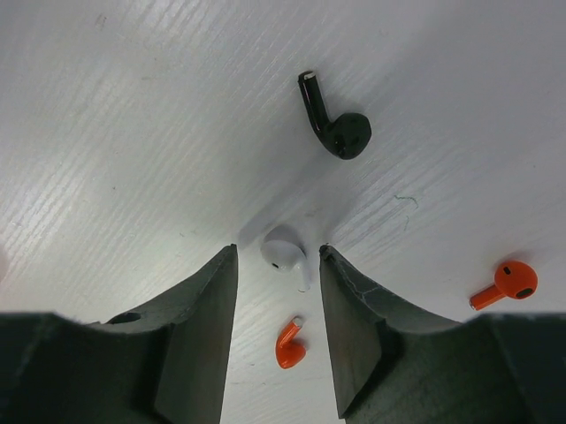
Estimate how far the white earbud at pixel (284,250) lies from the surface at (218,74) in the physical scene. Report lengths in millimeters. 74
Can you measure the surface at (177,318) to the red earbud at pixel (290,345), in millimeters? 128
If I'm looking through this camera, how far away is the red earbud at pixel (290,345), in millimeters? 188
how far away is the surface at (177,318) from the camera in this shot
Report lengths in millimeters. 73
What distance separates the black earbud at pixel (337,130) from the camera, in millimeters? 115
